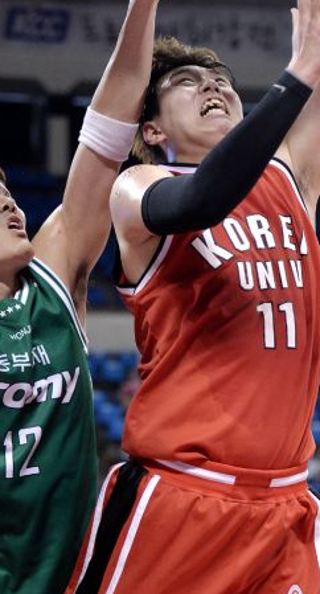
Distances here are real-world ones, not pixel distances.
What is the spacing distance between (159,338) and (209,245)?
0.24 m

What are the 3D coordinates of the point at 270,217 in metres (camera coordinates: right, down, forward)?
(0.26, -0.19, 3.27)

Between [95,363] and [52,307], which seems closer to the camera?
[52,307]

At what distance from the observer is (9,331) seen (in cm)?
322

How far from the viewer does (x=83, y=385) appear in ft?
10.7

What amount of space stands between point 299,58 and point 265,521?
999 millimetres

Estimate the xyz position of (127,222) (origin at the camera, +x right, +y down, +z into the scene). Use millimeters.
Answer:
(-73, -168, 3164)

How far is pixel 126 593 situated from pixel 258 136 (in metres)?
0.99

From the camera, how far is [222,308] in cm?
311

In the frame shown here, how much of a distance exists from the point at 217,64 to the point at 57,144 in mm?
19907

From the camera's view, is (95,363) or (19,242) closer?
(19,242)

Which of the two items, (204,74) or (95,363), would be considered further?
(95,363)

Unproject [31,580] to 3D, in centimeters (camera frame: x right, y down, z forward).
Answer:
(-29, 63, 310)

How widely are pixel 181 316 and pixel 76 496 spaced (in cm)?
48

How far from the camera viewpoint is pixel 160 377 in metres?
3.14

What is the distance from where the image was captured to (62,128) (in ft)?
76.2

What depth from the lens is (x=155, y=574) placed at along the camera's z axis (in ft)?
9.66

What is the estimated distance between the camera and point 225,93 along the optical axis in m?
3.42

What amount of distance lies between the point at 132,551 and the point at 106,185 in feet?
3.22

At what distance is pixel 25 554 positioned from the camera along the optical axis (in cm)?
310

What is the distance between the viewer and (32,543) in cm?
311
